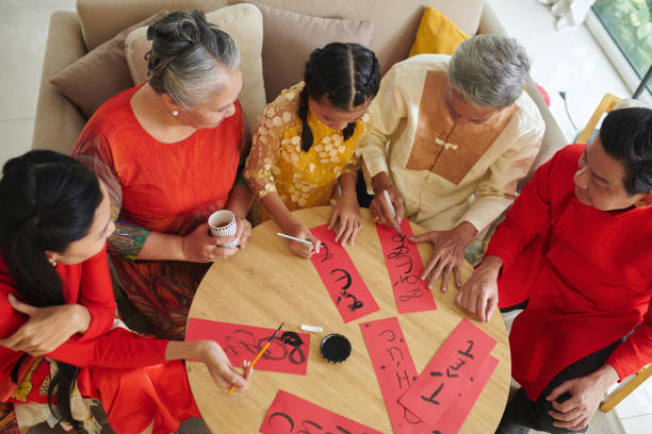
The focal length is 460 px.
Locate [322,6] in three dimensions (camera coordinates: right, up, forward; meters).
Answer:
(-0.02, 0.98, 2.13)

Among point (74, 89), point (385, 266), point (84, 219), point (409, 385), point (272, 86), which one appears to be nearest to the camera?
point (84, 219)

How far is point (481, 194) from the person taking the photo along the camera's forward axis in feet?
5.65

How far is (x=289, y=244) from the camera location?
57.8 inches

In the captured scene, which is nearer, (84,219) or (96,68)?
(84,219)

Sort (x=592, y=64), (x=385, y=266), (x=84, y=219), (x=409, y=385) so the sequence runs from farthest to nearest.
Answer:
(x=592, y=64), (x=385, y=266), (x=409, y=385), (x=84, y=219)

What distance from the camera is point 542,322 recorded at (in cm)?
160

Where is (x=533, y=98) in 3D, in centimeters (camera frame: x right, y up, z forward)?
(90, 52, 199)

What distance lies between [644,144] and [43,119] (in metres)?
1.94

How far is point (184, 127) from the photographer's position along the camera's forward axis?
139 cm

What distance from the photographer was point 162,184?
4.64ft

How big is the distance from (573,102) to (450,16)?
158cm

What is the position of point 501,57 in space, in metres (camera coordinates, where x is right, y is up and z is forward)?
(0.51, 0.46, 1.33)

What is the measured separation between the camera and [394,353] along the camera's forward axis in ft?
4.14

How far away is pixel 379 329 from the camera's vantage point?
130 cm

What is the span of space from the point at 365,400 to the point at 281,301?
1.18 feet

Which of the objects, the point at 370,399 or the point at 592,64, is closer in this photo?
the point at 370,399

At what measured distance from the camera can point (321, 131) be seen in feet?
5.02

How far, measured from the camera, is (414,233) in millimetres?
1562

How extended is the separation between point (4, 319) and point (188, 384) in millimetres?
509

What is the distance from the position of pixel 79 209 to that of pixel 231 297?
0.49 metres

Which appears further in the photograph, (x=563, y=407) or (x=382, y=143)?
(x=382, y=143)

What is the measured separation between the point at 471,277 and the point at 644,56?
2966mm
